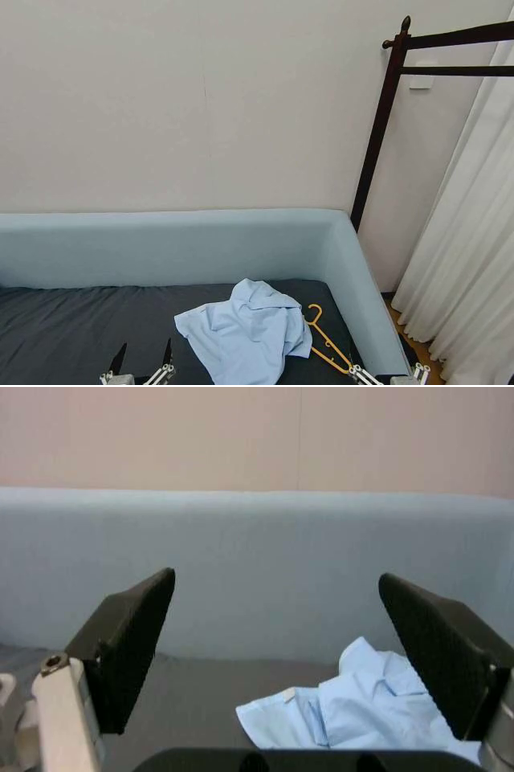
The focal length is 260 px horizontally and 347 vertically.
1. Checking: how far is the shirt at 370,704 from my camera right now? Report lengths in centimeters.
49.5
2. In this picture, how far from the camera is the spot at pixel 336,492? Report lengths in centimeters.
70.3
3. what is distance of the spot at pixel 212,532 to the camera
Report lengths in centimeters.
72.2
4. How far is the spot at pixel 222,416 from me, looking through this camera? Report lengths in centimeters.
70.0
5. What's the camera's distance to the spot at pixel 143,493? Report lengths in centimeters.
72.7
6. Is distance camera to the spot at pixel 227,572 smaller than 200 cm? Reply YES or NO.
YES
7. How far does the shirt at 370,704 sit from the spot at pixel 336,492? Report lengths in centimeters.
41.4
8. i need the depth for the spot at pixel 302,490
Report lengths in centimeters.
73.6
